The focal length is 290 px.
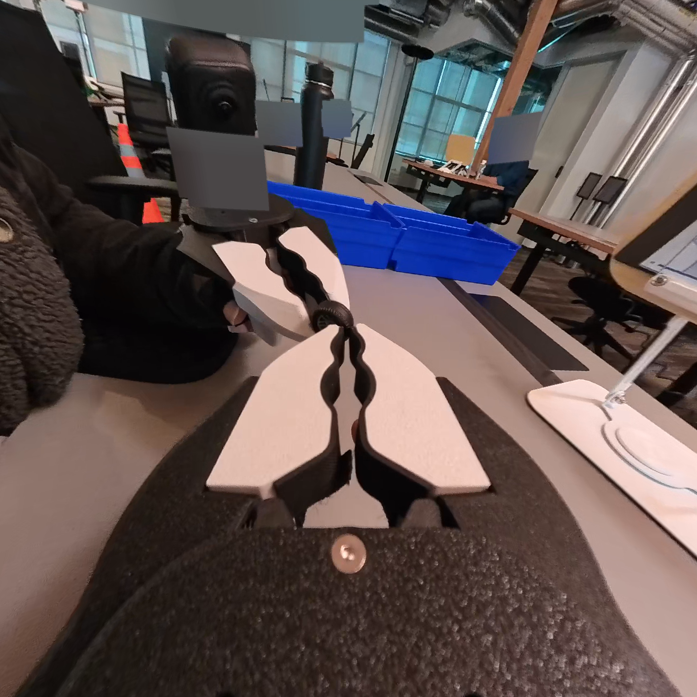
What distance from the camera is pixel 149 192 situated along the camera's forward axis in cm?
69.6

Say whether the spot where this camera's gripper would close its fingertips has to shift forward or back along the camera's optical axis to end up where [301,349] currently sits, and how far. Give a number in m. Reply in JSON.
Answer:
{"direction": "back", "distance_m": 0.035}

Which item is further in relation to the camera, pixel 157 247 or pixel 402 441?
pixel 157 247

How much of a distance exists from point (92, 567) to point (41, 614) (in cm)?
2.3

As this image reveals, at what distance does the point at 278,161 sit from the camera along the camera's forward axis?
4.352 feet

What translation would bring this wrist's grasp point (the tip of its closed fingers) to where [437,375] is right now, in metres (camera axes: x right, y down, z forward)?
(0.116, 0.044, 0.239)

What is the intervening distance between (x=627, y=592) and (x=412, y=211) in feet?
2.601

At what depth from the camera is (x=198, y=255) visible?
6.78 inches

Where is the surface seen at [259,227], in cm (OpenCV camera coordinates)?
(-6.1, -8.2, 19.8)

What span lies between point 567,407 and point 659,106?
5.632m

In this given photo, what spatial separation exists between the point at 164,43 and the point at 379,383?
689.3 centimetres

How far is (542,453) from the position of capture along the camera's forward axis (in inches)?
12.20

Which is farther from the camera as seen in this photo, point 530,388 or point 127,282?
point 530,388

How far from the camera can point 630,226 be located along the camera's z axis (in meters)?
3.943

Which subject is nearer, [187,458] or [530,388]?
[187,458]

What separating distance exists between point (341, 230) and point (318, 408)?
0.554 m

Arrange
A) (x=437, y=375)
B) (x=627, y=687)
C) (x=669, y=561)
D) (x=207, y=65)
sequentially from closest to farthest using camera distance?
(x=627, y=687), (x=207, y=65), (x=669, y=561), (x=437, y=375)

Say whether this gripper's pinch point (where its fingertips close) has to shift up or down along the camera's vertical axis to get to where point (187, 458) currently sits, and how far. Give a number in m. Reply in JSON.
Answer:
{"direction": "down", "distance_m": 0.035}

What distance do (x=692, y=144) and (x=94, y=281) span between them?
575.0cm

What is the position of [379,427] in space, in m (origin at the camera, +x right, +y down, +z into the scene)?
(0.008, 0.021, 0.078)

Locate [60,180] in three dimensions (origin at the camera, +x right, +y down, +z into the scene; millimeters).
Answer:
(-739, -432, 752)

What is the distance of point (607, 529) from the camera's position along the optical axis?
0.254 meters

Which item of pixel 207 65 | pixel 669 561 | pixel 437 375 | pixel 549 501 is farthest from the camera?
pixel 437 375

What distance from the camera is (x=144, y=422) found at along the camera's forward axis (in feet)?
0.804

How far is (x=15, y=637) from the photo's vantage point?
14.1cm

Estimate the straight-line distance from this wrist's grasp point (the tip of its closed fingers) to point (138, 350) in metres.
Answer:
0.246

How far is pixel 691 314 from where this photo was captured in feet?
0.939
